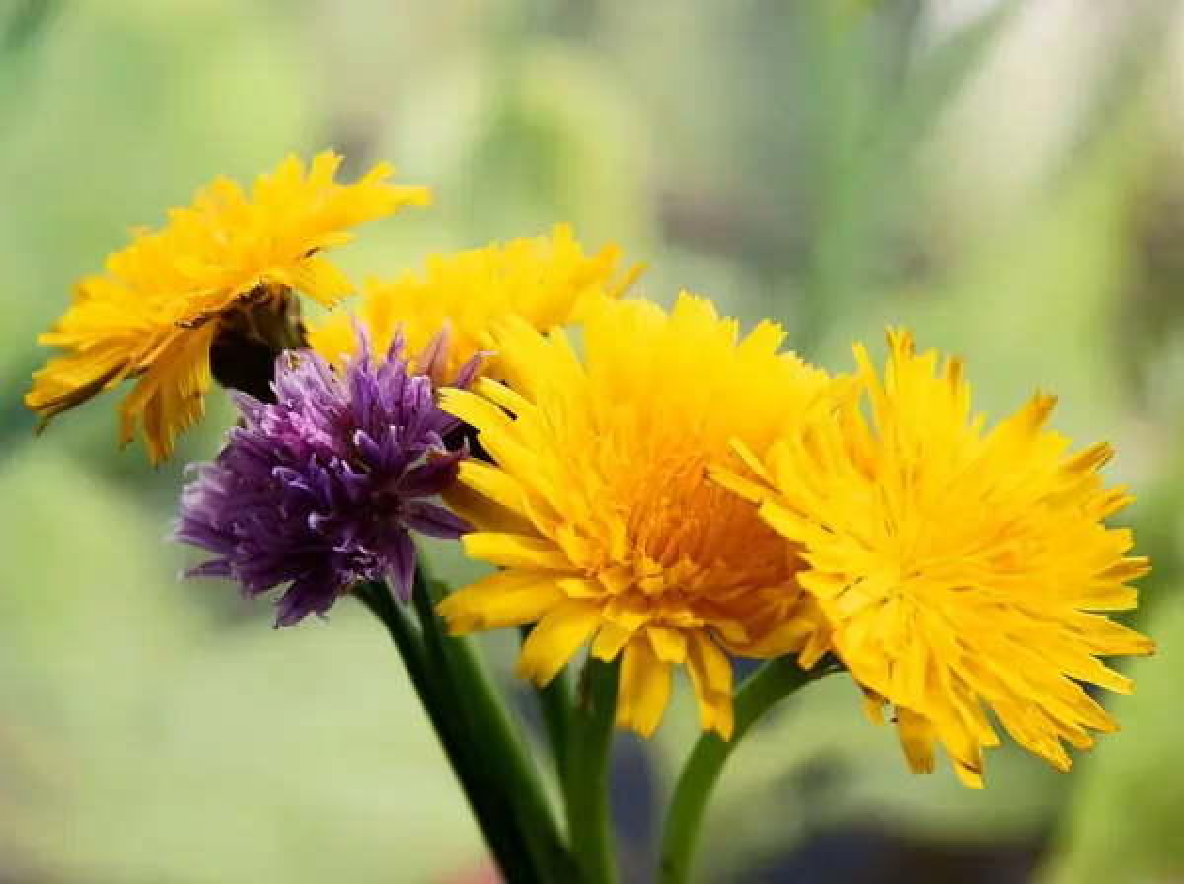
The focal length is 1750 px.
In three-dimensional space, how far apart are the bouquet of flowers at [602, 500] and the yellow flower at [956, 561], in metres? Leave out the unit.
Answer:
0.033
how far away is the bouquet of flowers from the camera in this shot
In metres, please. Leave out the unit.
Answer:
0.158
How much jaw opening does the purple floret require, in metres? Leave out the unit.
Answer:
0.032
